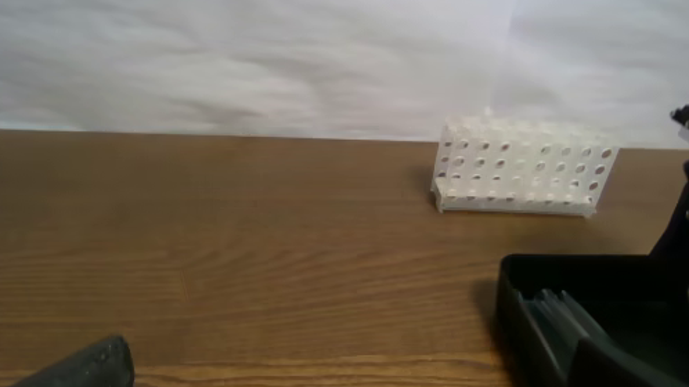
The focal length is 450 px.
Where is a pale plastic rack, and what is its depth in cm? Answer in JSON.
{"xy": [518, 167], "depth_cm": 47.6}
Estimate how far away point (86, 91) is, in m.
0.57
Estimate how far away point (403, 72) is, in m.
0.60
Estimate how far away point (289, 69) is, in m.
0.58
